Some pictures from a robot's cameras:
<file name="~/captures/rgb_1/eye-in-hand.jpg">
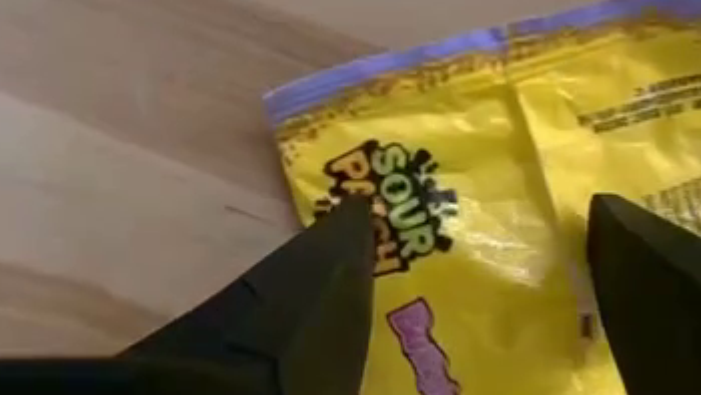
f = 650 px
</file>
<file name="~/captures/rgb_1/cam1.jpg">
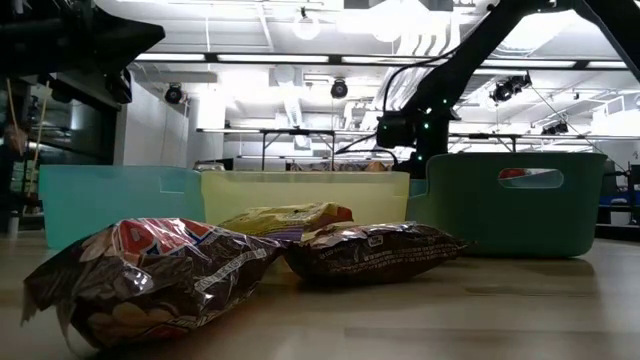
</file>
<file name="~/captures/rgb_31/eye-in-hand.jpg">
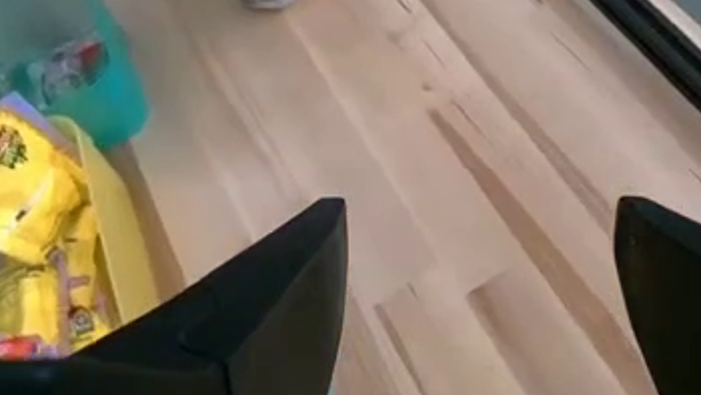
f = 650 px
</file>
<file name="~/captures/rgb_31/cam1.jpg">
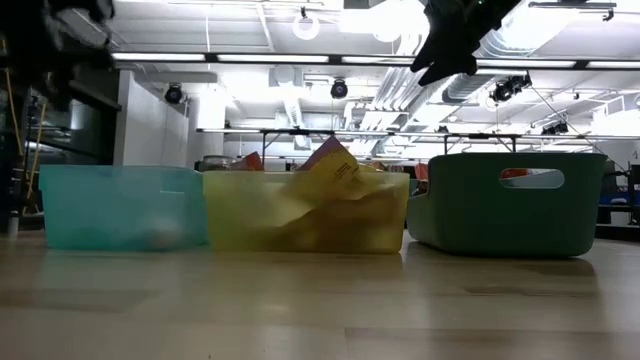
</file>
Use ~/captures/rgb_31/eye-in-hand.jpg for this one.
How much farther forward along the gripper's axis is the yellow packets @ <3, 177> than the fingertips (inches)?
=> 8.7 inches.
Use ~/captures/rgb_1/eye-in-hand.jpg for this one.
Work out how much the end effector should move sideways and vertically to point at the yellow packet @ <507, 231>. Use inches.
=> Move 0.1 inches right and 0.1 inches down.
